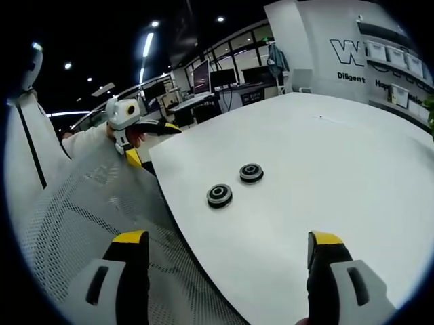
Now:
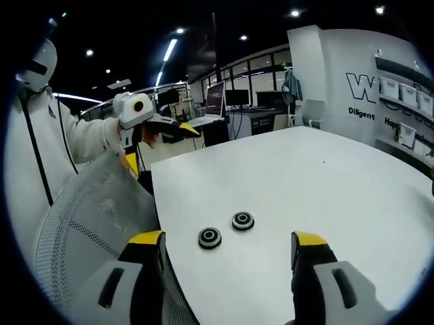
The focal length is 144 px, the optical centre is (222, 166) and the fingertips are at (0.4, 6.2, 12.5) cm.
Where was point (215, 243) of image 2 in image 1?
[225, 199]
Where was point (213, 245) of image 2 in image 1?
[223, 202]
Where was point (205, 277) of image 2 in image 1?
[220, 239]
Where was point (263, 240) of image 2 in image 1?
[275, 191]
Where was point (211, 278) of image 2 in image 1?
[227, 238]
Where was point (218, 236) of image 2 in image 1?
[228, 191]
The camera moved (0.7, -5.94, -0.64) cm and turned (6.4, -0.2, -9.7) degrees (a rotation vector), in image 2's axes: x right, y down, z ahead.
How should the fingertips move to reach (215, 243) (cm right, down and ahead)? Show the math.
Match in image 1: (225, 199)
Lens distortion: too large to triangulate
Depth by eye ≈ 22.5 cm
Right of the camera ≈ -1.3 cm
Down from the camera ≈ 13.5 cm
From the fingertips = (right, down, depth) − fingertips = (-1.3, 13.5, 22.5) − (0.4, 6.2, 12.5) = (-1.7, 7.3, 10.0) cm
Between the fingers? no
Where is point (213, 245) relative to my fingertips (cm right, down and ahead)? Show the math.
Match in image 1: (223, 202)
Lens distortion: too large to triangulate
Depth by eye ≈ 22.5 cm
Right of the camera ≈ -1.7 cm
Down from the camera ≈ 14.1 cm
From the fingertips = (right, down, depth) − fingertips = (-1.7, 14.1, 22.5) − (0.4, 6.2, 12.5) = (-2.1, 7.9, 10.0) cm
Between the fingers? no
